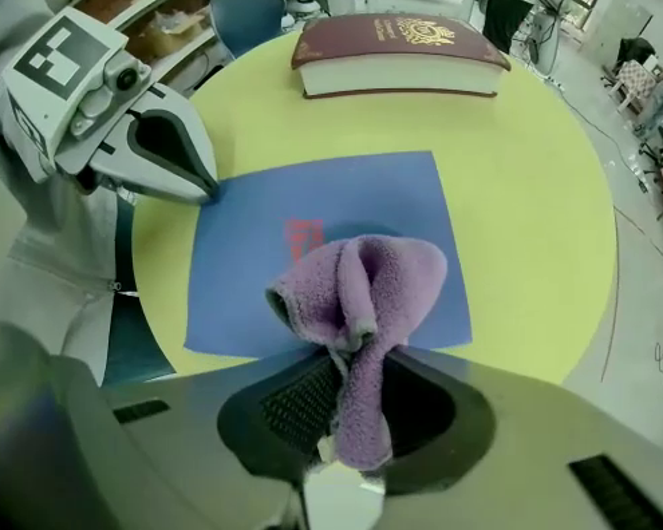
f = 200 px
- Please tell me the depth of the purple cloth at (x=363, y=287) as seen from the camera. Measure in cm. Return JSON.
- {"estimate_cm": 10.8}
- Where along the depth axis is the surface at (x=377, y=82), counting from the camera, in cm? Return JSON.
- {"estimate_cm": 15.8}
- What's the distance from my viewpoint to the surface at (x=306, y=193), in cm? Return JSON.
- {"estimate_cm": 15.7}
